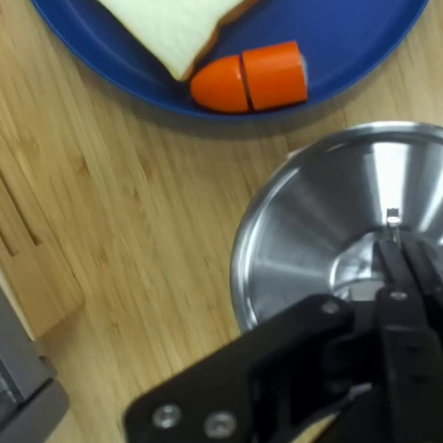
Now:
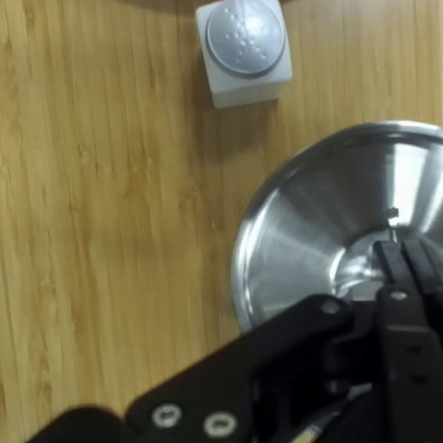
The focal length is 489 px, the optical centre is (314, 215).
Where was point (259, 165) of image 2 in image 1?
hidden
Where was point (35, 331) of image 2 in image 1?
hidden
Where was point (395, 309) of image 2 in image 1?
on the gripper
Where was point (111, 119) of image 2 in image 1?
[230, 229]
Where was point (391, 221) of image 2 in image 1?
moved
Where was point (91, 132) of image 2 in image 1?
[217, 243]
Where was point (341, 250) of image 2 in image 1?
moved
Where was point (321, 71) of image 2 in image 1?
hidden
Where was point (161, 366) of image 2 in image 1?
hidden
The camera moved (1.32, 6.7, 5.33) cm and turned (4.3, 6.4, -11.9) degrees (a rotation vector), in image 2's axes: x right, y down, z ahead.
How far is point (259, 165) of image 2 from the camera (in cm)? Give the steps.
Same point in image 1: hidden, so can't triangulate
Depth ~ 26.2 cm
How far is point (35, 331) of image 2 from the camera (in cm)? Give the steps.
Same point in image 1: hidden, so can't triangulate
Depth ~ 25.8 cm
